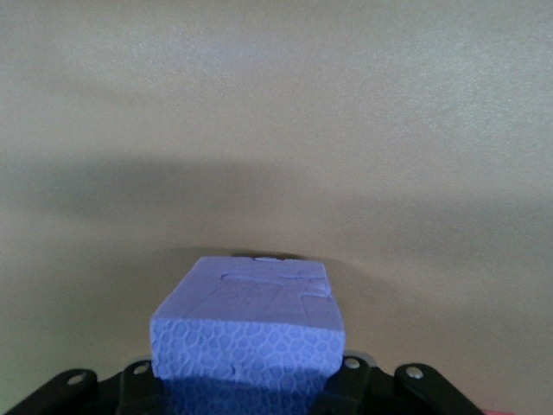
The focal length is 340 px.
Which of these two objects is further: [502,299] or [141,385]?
[502,299]

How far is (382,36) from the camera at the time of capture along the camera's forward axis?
0.154 m

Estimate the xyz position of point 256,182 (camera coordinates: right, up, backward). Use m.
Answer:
(-0.012, 0.014, -0.175)

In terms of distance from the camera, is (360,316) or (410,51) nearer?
(410,51)

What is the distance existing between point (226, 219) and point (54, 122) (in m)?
0.109

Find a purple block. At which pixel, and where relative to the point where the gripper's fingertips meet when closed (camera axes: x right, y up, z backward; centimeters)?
(250,323), offset (0.2, 2.4, 6.0)

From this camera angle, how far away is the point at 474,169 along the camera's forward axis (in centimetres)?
16.1

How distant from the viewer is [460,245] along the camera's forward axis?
0.170 metres

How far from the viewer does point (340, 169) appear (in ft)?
0.553

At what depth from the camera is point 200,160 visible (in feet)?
0.579

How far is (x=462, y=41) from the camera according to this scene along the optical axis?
15.0 centimetres

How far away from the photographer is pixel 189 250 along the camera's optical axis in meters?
0.188

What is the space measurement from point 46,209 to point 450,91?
22.7cm

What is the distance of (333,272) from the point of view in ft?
0.592

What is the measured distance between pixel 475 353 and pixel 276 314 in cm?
13.6

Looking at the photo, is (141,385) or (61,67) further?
(61,67)

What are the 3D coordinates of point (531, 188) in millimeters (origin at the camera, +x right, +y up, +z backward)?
(122, 10, -160)

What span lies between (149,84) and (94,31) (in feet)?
0.124
